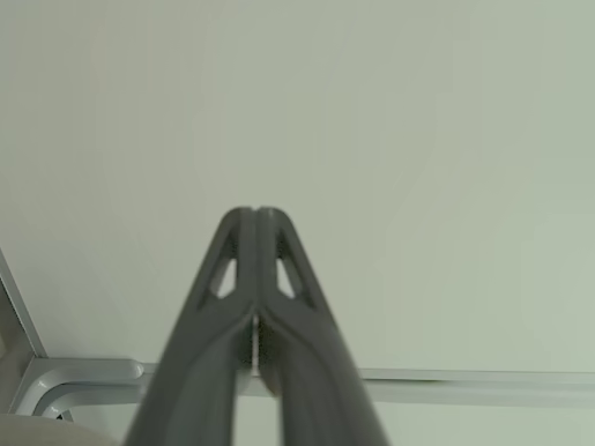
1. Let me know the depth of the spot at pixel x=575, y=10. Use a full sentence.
Measured from the camera, the spot at pixel x=575, y=10 is 54.2 centimeters away.
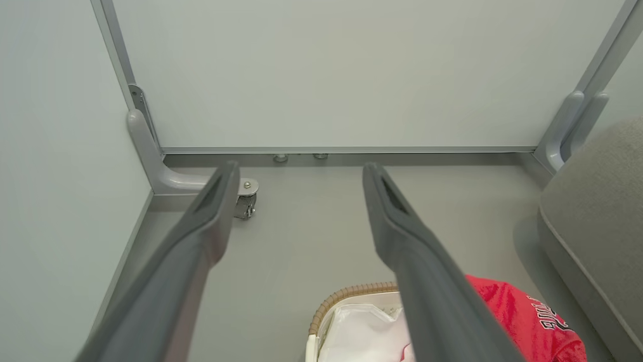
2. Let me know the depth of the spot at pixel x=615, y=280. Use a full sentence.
Measured from the camera, the spot at pixel x=615, y=280 is 46.8 centimeters away.
